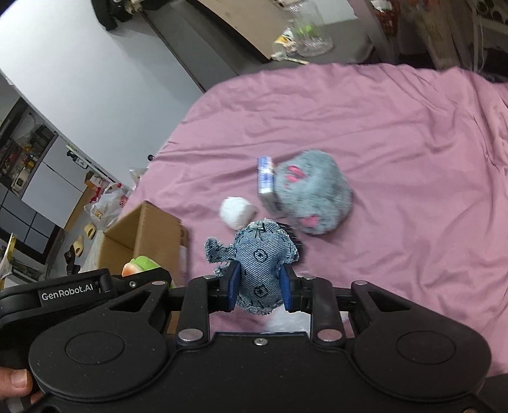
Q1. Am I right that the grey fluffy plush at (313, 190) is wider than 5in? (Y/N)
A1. N

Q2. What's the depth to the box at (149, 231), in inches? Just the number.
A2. 12.4

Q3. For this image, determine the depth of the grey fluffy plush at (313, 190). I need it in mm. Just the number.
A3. 240

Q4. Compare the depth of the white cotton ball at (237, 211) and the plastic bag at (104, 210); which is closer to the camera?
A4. white cotton ball

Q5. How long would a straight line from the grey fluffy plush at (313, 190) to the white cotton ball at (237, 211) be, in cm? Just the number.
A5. 11.9

